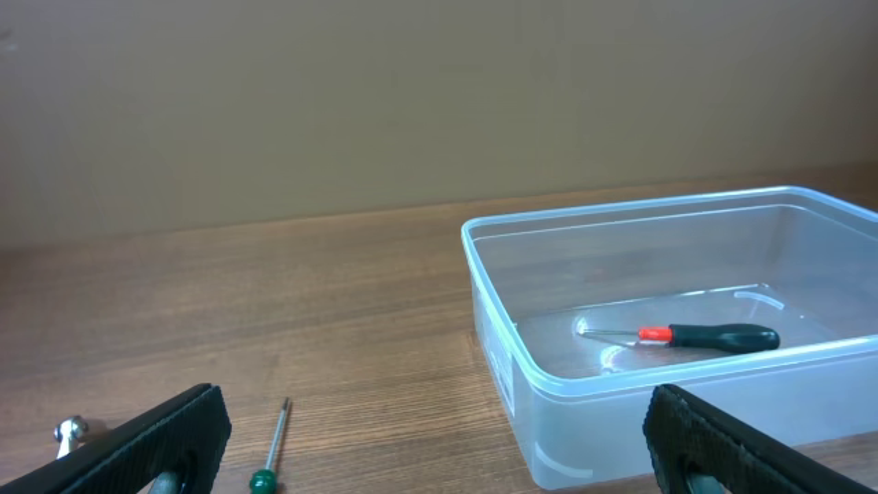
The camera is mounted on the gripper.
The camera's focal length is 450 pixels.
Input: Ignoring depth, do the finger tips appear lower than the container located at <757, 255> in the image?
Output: Yes.
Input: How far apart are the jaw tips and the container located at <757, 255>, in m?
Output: Roughly 0.413 m.
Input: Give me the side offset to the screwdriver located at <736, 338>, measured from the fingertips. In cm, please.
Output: Right 22.7 cm.
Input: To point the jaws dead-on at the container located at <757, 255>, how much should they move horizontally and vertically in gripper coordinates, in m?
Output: Right 0.283 m, then down 0.107 m.
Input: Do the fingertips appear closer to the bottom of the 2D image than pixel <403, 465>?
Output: No.
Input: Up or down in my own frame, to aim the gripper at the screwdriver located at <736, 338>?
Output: Down.
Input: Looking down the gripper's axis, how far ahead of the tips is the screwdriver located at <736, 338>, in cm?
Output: Roughly 20.4 cm.
